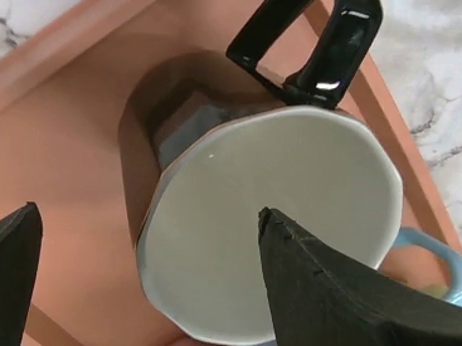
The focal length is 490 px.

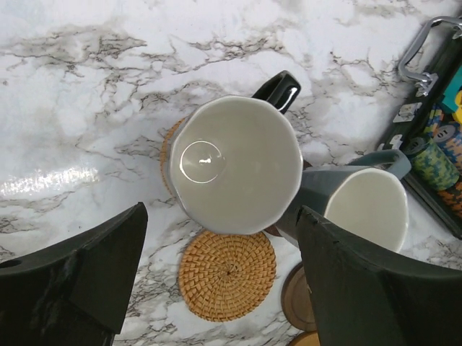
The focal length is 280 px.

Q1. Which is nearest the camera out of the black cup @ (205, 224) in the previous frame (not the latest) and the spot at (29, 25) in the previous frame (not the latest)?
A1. The black cup @ (205, 224) in the previous frame (not the latest) is closer to the camera.

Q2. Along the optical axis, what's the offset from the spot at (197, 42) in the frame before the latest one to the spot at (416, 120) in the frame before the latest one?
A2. 7.9 centimeters farther.

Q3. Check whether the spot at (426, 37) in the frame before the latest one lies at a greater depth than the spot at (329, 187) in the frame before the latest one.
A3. yes

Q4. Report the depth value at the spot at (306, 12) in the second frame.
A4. Close to 31.0 centimeters.

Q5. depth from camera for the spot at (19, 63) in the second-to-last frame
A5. It's 20.8 centimeters away.

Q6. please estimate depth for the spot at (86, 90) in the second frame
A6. I'd estimate 24.4 centimeters.

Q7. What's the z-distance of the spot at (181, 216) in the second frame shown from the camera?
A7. The spot at (181, 216) in the second frame shown sits about 28.0 centimeters away.

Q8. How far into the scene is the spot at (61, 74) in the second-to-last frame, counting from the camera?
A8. Maybe 21.7 centimeters.

